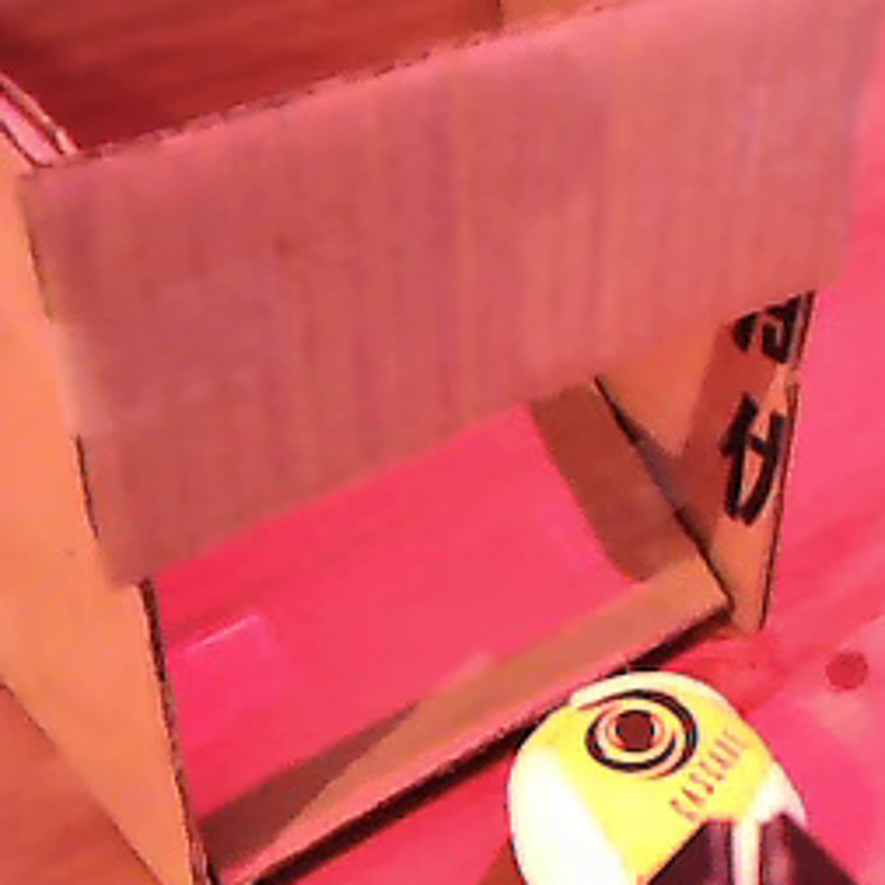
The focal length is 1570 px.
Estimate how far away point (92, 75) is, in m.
0.302
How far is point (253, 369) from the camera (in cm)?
23.5
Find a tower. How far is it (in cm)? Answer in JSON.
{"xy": [445, 257], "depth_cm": 24.7}
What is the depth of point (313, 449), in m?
0.252
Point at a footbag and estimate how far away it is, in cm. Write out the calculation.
Pixel: (634, 792)
Edge pixels: (507, 800), (801, 813)
Size in pixels = sqrt((801 - 507)^2 + (813 - 800)^2) = 294 px
True size ≈ 5.5 cm
Depth = focal length * true size / size in pixels = 1570 * 5.5 / 294 = 29.4 cm
